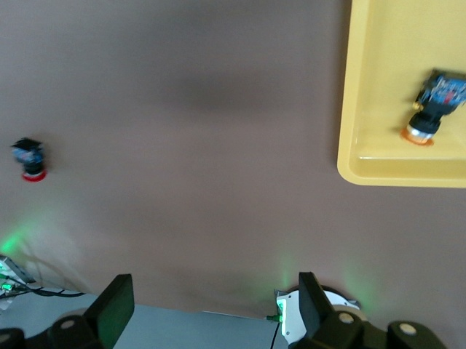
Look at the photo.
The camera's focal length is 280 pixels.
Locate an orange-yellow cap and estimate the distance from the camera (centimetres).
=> (418, 137), 31.6 centimeters
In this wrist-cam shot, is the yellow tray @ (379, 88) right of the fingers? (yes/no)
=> yes
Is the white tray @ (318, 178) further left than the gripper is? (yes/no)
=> I'd need a view that shows the white tray, and this one doesn't.
